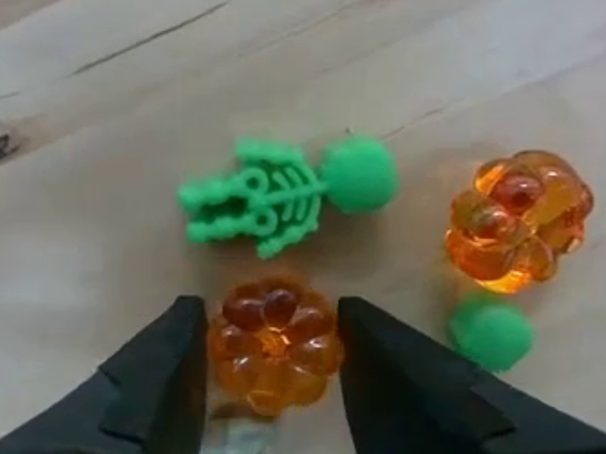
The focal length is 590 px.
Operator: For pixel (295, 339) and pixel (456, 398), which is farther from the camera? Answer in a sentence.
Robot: Pixel (295, 339) lies farther out.
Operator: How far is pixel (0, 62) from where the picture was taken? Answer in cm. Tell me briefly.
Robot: 8.2 centimeters from the camera.
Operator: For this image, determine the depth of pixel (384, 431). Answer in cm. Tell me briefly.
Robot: Approximately 8.5 centimeters.
